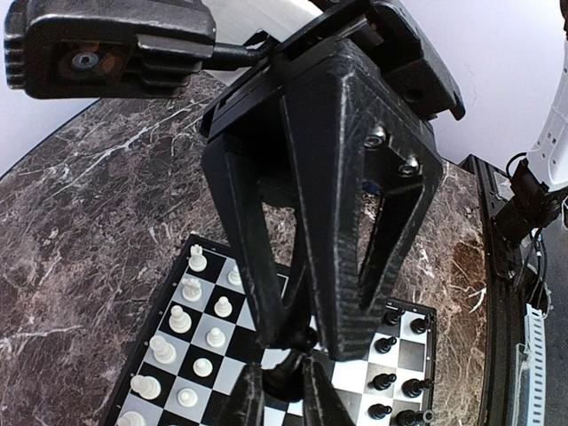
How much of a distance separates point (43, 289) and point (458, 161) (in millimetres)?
764

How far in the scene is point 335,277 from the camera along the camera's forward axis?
74 millimetres

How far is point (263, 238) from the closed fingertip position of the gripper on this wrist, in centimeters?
4.8

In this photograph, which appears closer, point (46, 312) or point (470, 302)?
point (46, 312)

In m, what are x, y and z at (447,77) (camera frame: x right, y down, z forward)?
(0.061, -0.048, 0.089)

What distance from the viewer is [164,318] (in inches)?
9.87

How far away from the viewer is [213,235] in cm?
33.6

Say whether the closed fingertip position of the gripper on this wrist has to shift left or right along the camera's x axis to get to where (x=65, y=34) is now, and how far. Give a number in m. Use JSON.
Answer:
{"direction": "left", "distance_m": 0.049}

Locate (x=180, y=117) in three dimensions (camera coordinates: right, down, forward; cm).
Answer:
(-15.7, -15.8, 46.6)

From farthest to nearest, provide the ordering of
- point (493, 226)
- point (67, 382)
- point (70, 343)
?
point (493, 226) → point (70, 343) → point (67, 382)

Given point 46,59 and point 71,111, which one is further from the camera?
point 71,111

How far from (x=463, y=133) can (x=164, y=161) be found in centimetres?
57.7

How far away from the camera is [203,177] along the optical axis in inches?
15.32

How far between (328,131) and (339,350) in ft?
0.185

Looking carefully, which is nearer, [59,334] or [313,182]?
[313,182]

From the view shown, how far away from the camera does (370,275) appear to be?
0.090 meters

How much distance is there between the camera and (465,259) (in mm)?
371

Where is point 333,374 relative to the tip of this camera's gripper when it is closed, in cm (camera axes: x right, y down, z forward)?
(4.8, 8.8, 14.9)

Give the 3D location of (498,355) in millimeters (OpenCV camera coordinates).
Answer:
(277, 176, 281)

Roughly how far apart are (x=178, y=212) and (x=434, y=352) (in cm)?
32.6

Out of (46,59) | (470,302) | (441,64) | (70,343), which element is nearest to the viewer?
(46,59)

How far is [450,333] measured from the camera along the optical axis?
297mm

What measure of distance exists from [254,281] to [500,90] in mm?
627

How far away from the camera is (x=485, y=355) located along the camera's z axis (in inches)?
11.08

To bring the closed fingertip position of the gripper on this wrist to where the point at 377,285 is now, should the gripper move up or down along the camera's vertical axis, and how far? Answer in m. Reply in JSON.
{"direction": "up", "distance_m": 0.033}

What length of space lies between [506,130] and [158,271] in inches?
26.80

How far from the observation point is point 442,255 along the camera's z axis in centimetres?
36.9
